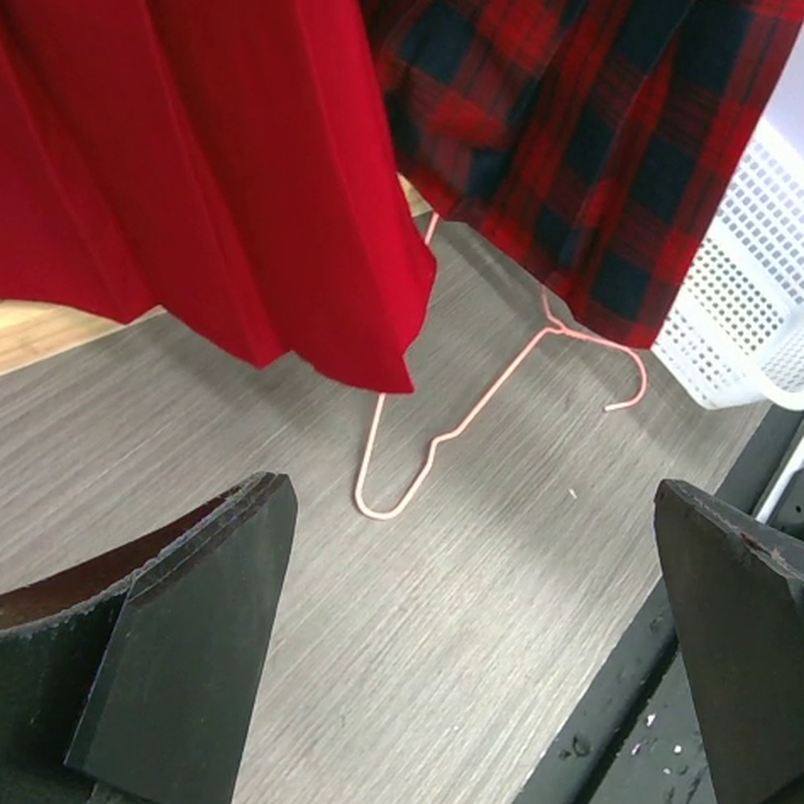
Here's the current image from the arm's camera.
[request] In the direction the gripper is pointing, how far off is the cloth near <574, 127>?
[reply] 34.4cm
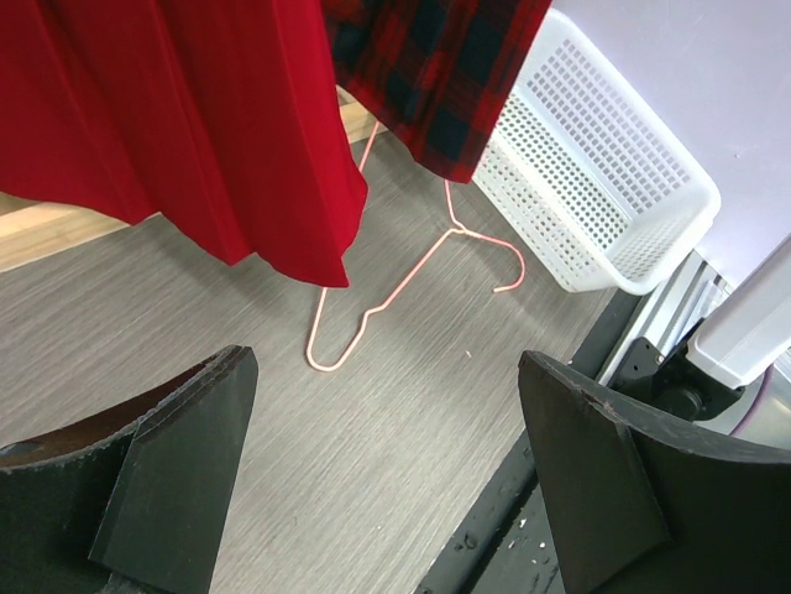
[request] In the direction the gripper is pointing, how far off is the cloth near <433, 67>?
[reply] 36.5cm
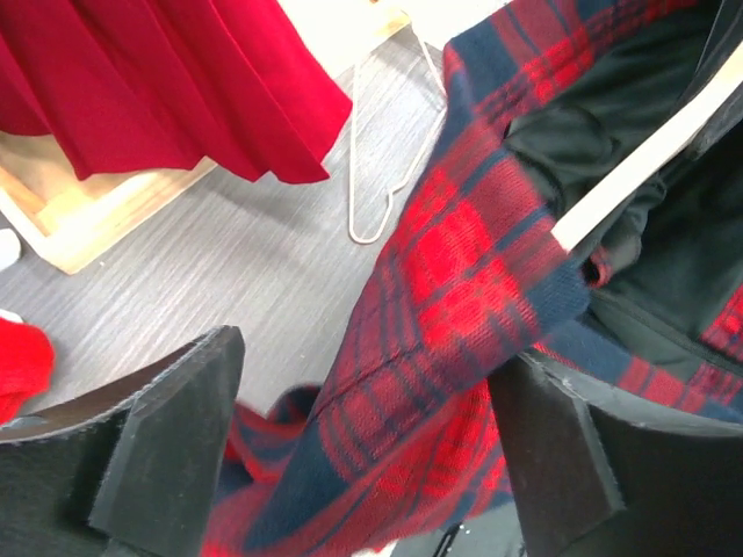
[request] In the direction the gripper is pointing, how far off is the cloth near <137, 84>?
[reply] 29.6cm
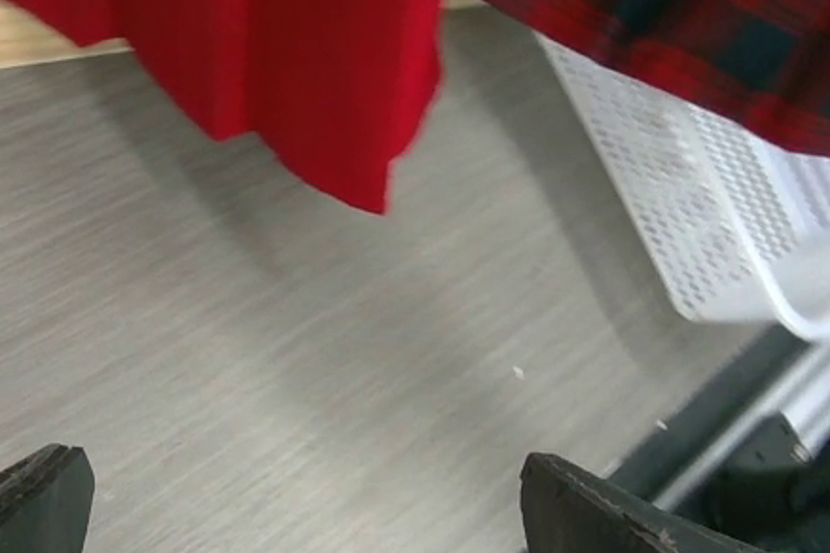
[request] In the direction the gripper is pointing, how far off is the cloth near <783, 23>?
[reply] 30.8cm
